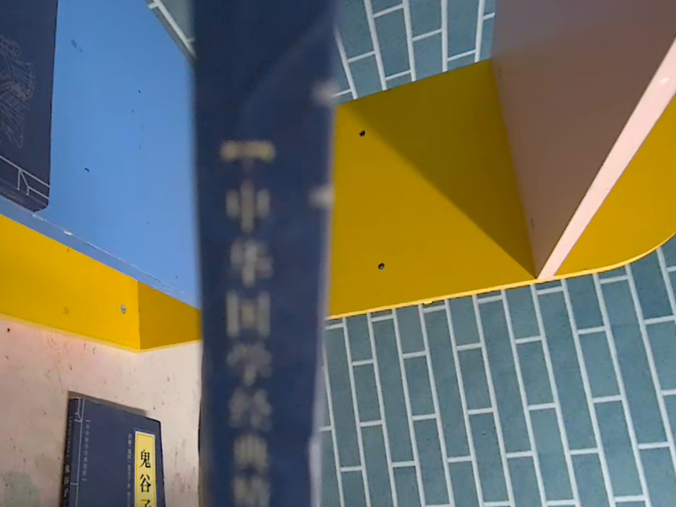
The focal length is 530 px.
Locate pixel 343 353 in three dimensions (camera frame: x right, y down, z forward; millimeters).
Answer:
(2, 157, 868)

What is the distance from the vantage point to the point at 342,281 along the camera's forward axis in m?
0.50

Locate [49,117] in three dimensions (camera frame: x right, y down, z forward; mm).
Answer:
(-140, -61, 244)

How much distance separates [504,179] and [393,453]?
0.48m

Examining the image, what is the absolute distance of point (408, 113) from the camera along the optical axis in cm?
53.1

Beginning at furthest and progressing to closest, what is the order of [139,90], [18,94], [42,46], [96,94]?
[139,90], [96,94], [42,46], [18,94]

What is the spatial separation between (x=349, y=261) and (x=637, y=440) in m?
0.52

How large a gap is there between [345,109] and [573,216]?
0.27 metres

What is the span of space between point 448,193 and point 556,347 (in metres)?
0.42

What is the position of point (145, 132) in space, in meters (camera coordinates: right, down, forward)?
(-0.131, -0.074, 0.346)

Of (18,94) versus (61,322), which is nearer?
(18,94)

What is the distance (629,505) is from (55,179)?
80.7 centimetres

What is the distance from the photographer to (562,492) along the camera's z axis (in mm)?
767

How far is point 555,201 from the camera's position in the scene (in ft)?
1.23

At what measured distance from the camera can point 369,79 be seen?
0.75m

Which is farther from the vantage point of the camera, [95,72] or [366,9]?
[366,9]

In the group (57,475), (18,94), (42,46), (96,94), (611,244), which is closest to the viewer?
(18,94)

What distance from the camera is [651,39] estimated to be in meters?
0.21

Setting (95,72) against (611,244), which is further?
(611,244)

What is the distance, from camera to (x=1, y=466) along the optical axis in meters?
0.34

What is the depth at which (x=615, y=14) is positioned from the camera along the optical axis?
242 mm

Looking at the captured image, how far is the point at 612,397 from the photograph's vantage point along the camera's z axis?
783 millimetres

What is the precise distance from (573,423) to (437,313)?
0.762ft
